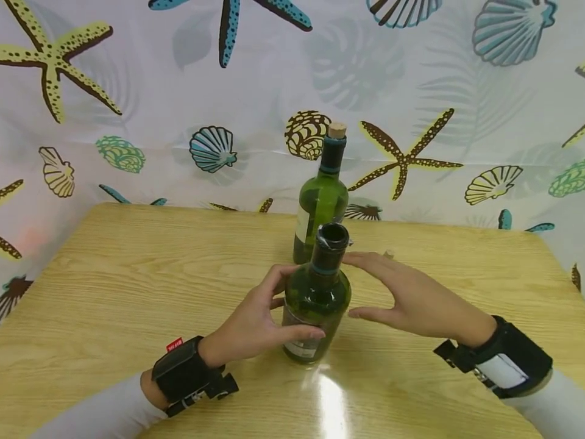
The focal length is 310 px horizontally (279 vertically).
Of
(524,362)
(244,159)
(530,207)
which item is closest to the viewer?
(524,362)

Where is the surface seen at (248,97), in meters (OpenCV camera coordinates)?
(-0.069, -0.209, 0.471)

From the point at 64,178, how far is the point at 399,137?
611 mm

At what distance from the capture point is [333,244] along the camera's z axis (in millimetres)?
262

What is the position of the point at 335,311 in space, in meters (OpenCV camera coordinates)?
(0.047, 0.113, 0.342)

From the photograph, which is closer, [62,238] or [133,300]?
[133,300]

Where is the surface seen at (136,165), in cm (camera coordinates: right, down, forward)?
(-30.5, -11.7, 59.2)

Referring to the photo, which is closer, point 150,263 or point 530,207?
point 150,263

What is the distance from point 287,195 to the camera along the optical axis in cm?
62.5

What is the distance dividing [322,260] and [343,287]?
74 mm

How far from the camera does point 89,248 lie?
594 millimetres

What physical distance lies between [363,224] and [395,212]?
75mm

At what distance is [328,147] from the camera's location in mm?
386

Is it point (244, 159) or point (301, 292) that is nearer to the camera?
point (301, 292)

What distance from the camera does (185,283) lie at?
0.548 metres

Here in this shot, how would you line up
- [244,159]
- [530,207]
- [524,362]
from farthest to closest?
[530,207], [244,159], [524,362]

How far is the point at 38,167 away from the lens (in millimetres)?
500

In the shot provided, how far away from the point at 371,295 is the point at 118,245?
19.47 inches

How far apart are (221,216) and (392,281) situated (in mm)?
437

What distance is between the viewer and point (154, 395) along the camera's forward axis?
319 mm

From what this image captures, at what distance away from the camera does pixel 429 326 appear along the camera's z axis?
31.8 centimetres

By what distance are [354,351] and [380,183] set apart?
32.9 centimetres

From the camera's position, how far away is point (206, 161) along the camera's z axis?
0.563 metres
